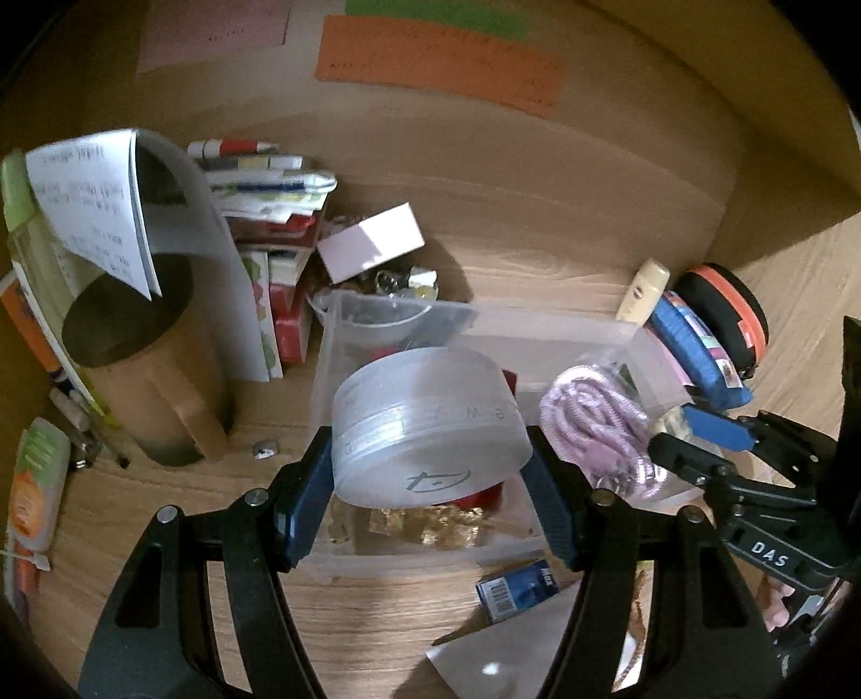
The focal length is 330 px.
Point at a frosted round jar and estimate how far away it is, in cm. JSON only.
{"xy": [424, 425], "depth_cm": 8.1}
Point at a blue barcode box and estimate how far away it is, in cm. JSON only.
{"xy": [516, 589], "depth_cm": 14.7}
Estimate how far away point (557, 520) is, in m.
0.074
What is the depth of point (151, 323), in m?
0.112
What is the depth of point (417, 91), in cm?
20.5
